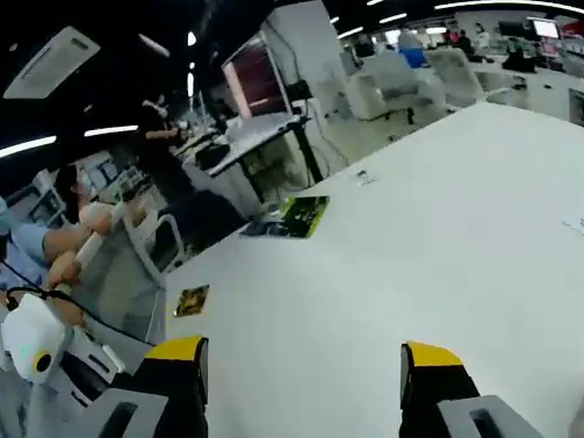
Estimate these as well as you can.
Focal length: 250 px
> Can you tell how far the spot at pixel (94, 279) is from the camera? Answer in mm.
380 millimeters
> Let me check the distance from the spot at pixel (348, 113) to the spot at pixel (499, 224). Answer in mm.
4098 millimeters
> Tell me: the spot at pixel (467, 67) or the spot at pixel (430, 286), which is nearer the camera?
the spot at pixel (430, 286)
